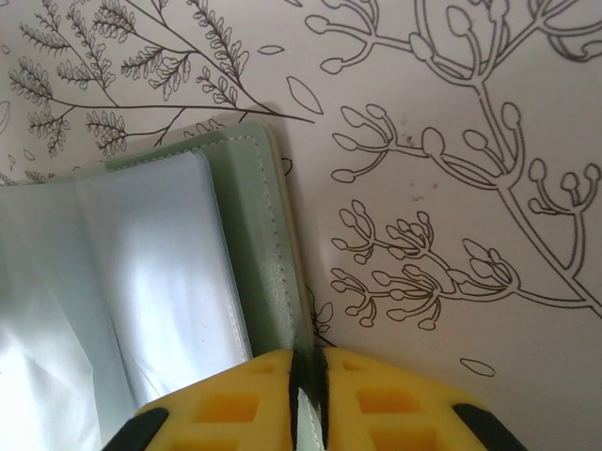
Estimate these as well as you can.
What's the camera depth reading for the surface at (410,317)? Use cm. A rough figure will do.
In this image, the depth of the surface at (410,317) is roughly 8 centimeters.
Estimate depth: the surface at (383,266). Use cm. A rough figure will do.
The distance from the camera to the surface at (383,266) is 8 centimeters.
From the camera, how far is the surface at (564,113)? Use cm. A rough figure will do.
From where the picture was taken, the surface at (564,113) is about 6 centimeters away.
